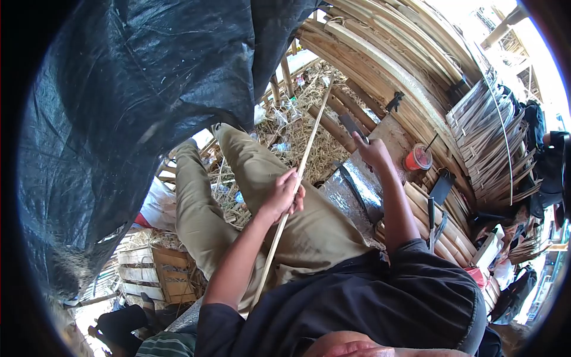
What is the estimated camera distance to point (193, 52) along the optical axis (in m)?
0.270

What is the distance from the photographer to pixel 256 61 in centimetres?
43.9

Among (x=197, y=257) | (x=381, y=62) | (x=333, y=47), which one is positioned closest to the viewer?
(x=197, y=257)

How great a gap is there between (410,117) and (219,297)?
0.823 m

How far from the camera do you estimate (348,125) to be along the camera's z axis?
0.507 m

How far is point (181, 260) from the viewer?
2.990ft

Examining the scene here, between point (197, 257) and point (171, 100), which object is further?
point (197, 257)

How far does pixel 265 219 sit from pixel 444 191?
0.666 m

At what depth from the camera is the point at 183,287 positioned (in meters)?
0.839

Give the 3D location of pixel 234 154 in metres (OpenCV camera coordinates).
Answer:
(-0.212, -0.076, 0.587)

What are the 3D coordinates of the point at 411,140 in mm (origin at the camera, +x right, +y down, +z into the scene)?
(478, -151, 653)

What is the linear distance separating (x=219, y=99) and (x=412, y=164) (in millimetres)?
684

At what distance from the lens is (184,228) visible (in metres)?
0.437

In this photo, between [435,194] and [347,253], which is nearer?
[347,253]

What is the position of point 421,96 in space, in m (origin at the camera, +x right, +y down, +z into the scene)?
(0.438, -0.283, 0.491)

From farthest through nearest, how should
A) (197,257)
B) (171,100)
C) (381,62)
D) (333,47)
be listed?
(333,47) → (381,62) → (197,257) → (171,100)

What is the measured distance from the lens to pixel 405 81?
1.621ft

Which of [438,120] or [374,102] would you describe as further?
[374,102]

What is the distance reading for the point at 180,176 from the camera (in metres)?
0.602

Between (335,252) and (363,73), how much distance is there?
631 mm

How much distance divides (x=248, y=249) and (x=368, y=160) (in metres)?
0.360

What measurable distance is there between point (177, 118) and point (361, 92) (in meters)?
0.734

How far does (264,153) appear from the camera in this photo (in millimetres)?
597
